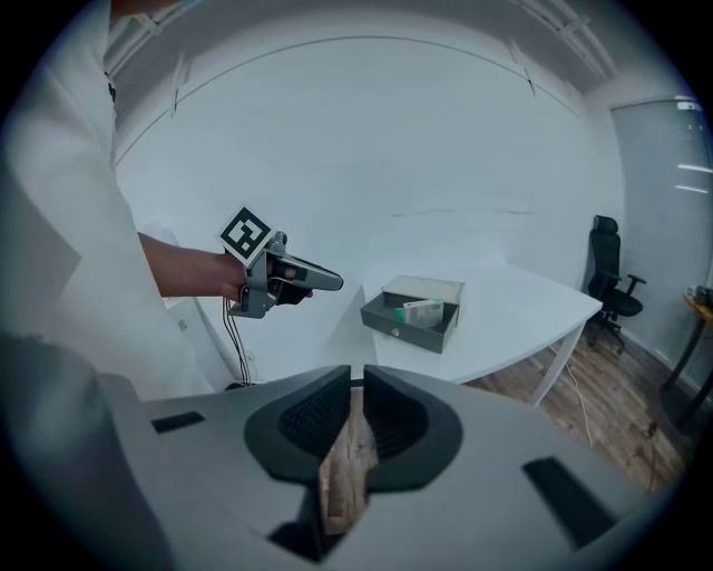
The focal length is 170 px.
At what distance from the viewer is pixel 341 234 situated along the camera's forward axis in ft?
2.37

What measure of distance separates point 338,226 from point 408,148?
47.9 centimetres

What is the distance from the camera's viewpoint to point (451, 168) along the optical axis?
0.64 metres

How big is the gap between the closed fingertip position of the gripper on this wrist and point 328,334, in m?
0.81

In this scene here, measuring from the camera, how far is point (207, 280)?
19.3cm

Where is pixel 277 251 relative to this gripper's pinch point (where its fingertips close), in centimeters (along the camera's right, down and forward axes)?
(-11.0, -10.2, 12.5)

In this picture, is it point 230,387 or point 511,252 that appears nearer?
point 511,252

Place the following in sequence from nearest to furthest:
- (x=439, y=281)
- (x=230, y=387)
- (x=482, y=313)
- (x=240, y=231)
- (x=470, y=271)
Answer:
(x=240, y=231)
(x=482, y=313)
(x=439, y=281)
(x=470, y=271)
(x=230, y=387)

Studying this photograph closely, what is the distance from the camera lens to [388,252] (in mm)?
759

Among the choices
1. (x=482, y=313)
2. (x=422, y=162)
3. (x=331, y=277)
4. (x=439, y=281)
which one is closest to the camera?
(x=331, y=277)

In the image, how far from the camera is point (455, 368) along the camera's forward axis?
28.2cm

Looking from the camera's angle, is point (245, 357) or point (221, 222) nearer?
point (221, 222)

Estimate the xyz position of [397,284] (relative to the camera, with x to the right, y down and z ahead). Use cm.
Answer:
(13.1, 0.1, 55.4)

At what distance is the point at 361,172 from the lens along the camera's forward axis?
0.64m

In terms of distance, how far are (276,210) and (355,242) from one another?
385 millimetres

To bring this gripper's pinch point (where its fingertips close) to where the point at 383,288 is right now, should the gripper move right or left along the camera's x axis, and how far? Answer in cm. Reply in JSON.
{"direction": "right", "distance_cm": 9.1}

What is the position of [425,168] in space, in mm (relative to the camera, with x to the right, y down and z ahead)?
(304, -523, 646)

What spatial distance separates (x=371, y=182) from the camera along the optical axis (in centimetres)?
66.0

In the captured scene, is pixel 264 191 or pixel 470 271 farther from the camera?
pixel 470 271

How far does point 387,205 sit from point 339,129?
402 millimetres

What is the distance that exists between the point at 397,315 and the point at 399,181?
0.59 metres

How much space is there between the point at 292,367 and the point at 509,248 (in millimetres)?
1471

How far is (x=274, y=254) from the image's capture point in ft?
0.72

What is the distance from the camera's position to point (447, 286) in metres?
0.48

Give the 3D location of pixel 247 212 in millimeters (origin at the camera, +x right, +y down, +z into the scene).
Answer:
(-144, -95, 189)

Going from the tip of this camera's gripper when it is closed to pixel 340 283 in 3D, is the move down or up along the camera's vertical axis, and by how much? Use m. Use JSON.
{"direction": "up", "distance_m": 0.054}

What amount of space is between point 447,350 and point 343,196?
675 millimetres
